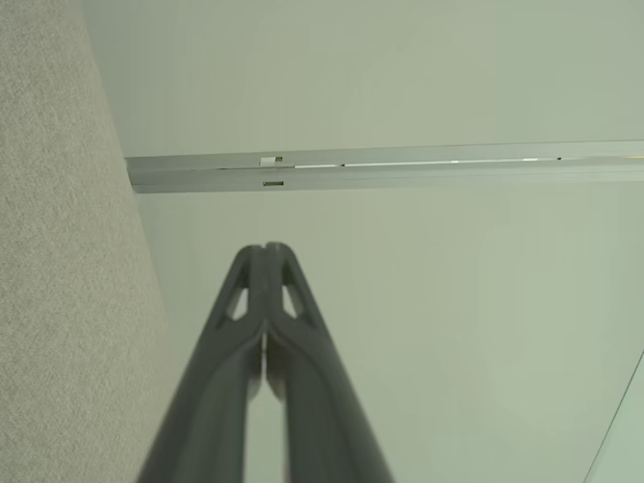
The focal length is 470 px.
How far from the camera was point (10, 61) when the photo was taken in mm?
213

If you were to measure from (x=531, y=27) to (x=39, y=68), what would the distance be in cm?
60.3

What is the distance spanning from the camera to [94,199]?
318mm

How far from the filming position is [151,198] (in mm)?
777

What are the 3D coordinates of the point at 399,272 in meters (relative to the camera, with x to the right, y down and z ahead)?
(0.134, 0.054, 0.854)

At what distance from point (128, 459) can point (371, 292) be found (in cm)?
57.0

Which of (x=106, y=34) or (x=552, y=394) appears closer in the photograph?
(x=106, y=34)

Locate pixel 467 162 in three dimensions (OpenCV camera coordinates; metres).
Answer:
(0.211, -0.118, 0.728)

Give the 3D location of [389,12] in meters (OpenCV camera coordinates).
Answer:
(0.087, -0.301, 0.627)

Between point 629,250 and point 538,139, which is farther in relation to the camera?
point 629,250

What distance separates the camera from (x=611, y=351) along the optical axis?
0.967 m

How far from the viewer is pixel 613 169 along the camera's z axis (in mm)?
729

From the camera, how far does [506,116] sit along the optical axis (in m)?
0.701

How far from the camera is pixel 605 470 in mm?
1156

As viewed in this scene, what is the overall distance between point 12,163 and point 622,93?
2.429 feet

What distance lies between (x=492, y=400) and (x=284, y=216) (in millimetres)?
595

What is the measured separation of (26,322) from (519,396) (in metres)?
1.006

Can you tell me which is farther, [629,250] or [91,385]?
[629,250]

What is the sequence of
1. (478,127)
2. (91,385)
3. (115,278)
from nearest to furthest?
(91,385) → (115,278) → (478,127)

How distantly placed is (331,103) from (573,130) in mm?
340

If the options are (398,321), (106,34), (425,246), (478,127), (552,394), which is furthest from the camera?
(552,394)

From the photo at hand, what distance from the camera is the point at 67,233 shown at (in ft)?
0.894

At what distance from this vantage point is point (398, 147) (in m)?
0.728
